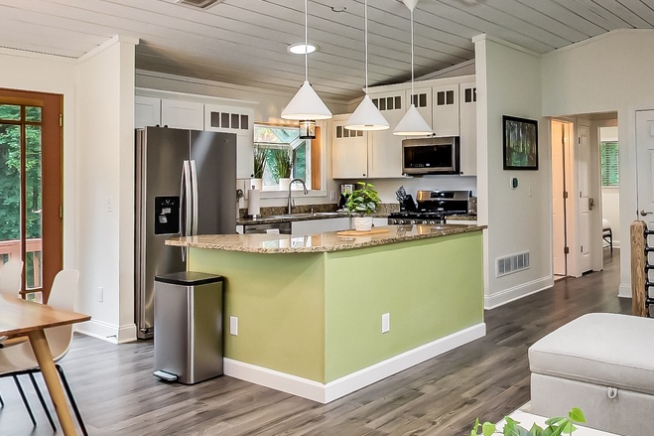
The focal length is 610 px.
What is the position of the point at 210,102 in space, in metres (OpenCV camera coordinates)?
(-1.13, -1.25, 6.73)

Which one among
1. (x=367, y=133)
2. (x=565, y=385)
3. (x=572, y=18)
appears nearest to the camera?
(x=565, y=385)

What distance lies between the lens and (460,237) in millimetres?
4820

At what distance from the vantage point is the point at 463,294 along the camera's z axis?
4.90 meters

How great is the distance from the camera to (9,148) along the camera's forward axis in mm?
5547

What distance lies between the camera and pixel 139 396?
410 centimetres

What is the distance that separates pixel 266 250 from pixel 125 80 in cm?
232

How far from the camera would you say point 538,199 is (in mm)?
6708

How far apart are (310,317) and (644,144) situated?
13.6 ft

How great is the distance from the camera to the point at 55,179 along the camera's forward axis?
5.81 meters

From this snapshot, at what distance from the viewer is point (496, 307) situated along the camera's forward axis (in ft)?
19.8

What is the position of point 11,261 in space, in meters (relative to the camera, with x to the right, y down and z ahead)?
(-1.86, 0.24, 4.22)

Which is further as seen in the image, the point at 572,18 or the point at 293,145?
the point at 293,145

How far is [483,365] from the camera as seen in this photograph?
4.24 meters

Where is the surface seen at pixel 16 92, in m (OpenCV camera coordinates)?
(-2.46, -1.07, 5.54)

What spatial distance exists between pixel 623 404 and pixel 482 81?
3.78 meters

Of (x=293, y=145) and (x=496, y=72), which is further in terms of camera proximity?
(x=293, y=145)

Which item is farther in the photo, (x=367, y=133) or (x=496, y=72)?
(x=367, y=133)

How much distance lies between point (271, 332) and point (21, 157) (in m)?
2.89

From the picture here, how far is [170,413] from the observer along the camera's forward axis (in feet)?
12.4

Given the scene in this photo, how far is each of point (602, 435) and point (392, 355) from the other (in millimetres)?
2330

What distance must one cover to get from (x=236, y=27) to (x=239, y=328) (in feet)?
8.01

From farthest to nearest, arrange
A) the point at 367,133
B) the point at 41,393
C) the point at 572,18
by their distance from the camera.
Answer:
the point at 367,133 → the point at 572,18 → the point at 41,393
